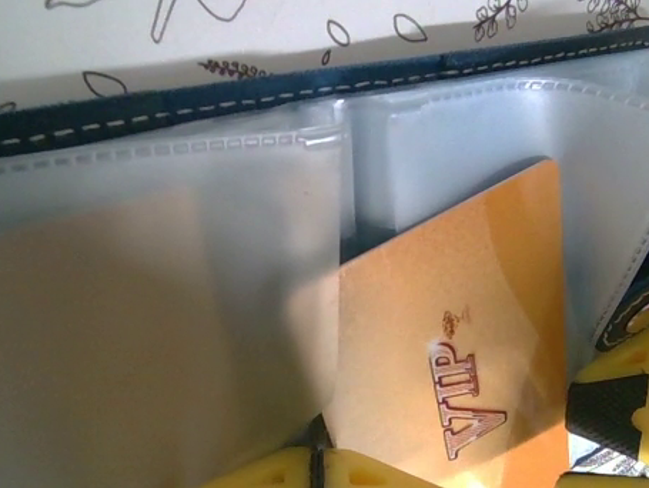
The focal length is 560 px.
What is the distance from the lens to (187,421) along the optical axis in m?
0.076

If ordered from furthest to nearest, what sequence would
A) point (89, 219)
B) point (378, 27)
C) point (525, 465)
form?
point (525, 465), point (378, 27), point (89, 219)

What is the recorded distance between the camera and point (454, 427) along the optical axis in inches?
4.05

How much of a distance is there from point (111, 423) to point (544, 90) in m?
0.085

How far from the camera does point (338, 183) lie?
0.079 metres

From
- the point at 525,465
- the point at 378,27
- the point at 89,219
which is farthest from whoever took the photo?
the point at 525,465

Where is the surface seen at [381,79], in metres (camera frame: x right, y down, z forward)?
(0.009, -0.025, 0.086)

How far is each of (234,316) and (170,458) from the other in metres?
0.023

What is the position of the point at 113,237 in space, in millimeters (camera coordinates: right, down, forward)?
(-25, -1, 65)

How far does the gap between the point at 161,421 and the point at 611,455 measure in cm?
13.2

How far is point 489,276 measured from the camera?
0.097m

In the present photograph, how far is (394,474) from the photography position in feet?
0.254

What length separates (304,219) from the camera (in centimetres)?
7.7

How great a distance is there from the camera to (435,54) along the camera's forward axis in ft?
0.305

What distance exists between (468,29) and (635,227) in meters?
0.048

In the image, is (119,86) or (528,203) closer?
(119,86)

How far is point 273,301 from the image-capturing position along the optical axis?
77 mm

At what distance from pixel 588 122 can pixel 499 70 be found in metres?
0.018

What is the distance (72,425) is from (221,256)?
29mm

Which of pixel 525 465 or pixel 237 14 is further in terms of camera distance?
pixel 525 465

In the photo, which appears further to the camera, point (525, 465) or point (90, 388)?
point (525, 465)

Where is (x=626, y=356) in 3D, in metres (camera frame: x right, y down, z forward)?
(0.064, 0.024, 0.118)

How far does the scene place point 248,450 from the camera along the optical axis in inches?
3.27
